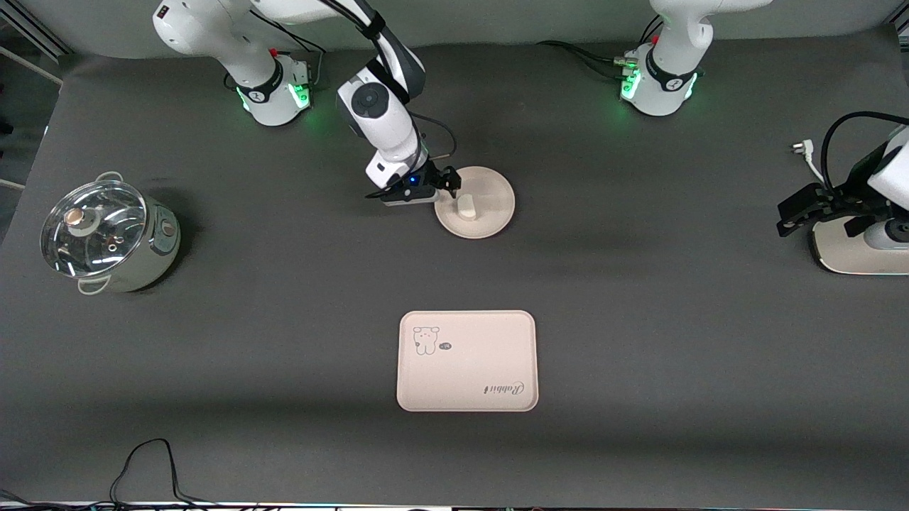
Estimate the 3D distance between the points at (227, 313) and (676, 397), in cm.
102.2
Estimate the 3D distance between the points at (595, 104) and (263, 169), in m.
0.90
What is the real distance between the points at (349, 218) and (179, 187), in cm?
46.8
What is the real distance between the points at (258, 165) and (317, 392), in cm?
61.8
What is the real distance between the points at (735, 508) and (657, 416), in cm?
21.0
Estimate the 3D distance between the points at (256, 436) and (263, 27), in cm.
107.4
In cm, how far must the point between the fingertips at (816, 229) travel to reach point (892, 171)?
21.5
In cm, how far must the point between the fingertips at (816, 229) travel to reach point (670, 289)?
44.6
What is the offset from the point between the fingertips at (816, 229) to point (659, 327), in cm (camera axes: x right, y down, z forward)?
-3.4, 19.5, 40.3
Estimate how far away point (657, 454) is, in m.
0.94
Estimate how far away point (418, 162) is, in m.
0.89
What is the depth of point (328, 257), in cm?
112.7
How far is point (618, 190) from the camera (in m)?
1.15
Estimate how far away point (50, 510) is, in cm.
97.2
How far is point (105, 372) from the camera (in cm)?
105.7
